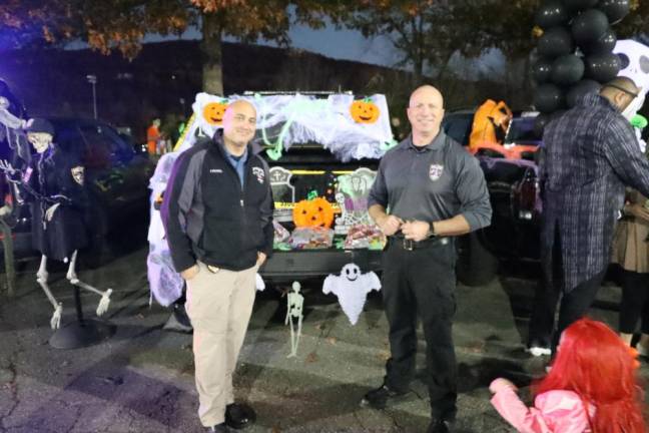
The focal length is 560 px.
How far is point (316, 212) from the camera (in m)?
4.75
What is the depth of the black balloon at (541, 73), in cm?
628.1
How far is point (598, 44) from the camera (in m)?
5.77
